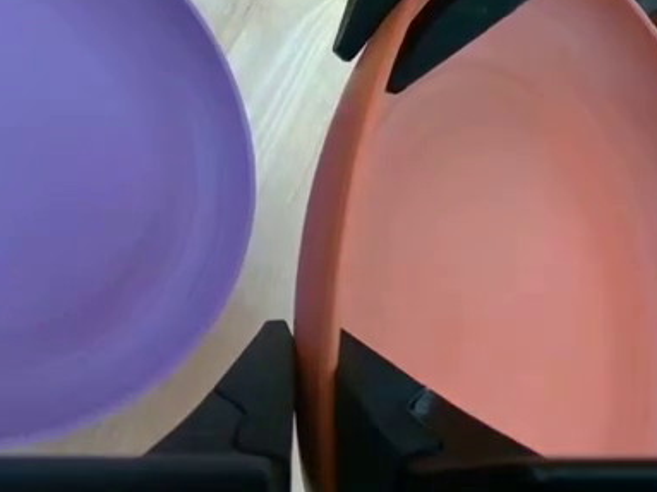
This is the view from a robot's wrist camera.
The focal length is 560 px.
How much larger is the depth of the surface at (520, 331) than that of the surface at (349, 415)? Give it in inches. 3.5 inches
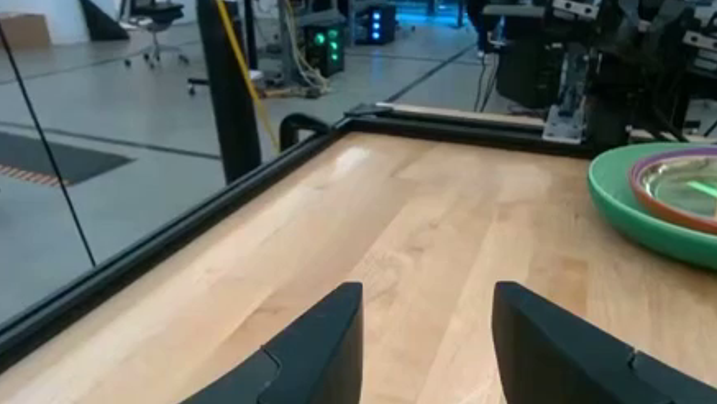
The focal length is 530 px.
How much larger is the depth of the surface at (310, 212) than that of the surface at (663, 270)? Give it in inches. 4.6 inches
